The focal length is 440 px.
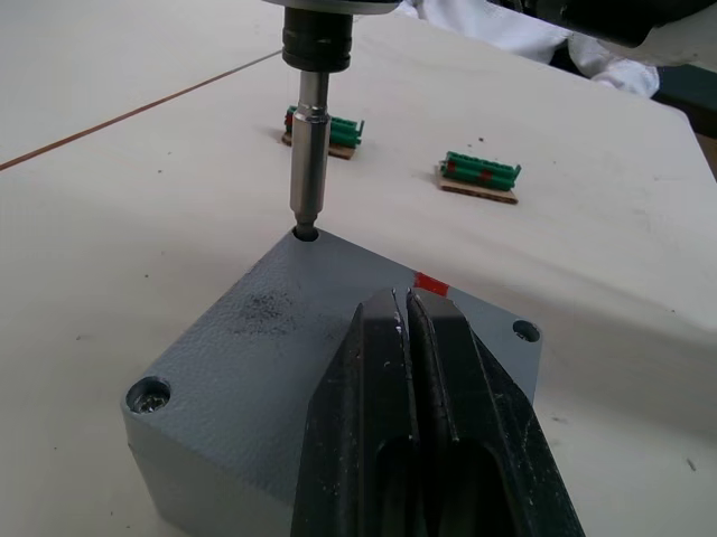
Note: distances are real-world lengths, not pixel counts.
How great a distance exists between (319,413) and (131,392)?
42 millimetres

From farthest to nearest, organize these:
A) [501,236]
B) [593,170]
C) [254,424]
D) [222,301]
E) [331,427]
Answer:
[593,170]
[501,236]
[222,301]
[254,424]
[331,427]

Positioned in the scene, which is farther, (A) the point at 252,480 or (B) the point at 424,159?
(B) the point at 424,159

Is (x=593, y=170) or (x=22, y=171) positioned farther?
(x=593, y=170)

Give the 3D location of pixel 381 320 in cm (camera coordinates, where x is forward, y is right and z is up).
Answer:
(8.2, 0.4, -1.0)

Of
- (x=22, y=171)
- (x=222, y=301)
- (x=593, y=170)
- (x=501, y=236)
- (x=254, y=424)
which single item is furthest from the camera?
(x=593, y=170)

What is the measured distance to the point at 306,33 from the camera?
9.1 cm

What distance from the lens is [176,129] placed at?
0.818 ft

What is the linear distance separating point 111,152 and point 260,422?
7.53 inches

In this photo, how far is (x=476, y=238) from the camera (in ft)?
0.80

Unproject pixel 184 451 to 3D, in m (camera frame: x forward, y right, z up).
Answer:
(0.082, -0.032, -0.035)

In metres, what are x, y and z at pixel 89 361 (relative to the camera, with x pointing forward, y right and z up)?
(0.140, -0.086, -0.031)

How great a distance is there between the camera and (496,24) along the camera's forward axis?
969 mm

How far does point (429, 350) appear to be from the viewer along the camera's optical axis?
0.07 meters

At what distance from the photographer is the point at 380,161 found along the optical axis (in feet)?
0.92

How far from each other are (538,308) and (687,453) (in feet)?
0.26

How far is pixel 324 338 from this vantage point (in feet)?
0.34

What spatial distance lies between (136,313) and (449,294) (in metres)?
0.11

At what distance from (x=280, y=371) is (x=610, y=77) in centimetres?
108.6

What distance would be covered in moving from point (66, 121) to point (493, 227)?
240 mm

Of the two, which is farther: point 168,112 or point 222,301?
point 168,112

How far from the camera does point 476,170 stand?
0.28 m

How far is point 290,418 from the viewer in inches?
3.51
